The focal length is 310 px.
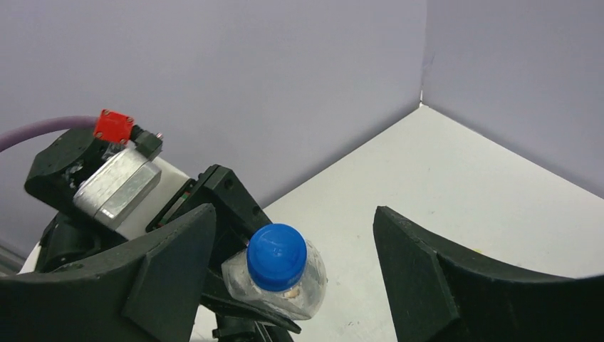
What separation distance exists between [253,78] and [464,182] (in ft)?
1.832

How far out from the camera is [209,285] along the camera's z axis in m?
0.219

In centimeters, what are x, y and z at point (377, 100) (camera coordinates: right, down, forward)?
(21.8, -19.5, 86.2)

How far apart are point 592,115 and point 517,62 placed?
6.86 inches

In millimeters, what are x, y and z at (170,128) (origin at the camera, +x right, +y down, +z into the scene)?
(-242, -79, 578)

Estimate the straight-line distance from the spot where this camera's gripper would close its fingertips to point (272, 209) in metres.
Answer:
0.692

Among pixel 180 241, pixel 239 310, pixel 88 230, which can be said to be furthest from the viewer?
pixel 88 230

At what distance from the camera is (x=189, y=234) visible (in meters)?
0.113

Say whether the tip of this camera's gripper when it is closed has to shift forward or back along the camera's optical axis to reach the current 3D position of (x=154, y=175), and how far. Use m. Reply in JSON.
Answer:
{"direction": "forward", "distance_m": 0.037}

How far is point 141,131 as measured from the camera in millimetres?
192

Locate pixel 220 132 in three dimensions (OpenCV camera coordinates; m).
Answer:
(-0.164, -0.080, 0.640)

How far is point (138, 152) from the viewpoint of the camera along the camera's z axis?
7.29 inches

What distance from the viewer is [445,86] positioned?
0.868 m

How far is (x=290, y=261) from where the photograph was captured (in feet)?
0.493

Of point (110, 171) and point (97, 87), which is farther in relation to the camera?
point (97, 87)

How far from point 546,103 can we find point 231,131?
0.677 meters

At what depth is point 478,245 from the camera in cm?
64.8

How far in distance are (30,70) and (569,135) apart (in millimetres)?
980

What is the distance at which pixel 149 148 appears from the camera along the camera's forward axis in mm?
186

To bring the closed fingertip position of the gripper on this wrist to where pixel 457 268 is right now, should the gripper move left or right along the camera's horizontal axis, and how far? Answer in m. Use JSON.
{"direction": "right", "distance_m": 0.040}

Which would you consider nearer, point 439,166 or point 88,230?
point 88,230

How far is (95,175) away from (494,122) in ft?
2.905

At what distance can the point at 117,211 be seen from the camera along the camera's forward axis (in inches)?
6.87

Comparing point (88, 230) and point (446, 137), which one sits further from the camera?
point (446, 137)

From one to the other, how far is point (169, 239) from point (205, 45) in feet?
1.674

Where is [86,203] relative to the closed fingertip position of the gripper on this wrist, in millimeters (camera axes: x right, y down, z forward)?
(-115, 0, 21)

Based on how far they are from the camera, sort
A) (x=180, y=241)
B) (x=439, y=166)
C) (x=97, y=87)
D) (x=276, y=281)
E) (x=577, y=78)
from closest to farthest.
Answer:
(x=180, y=241) → (x=276, y=281) → (x=97, y=87) → (x=577, y=78) → (x=439, y=166)
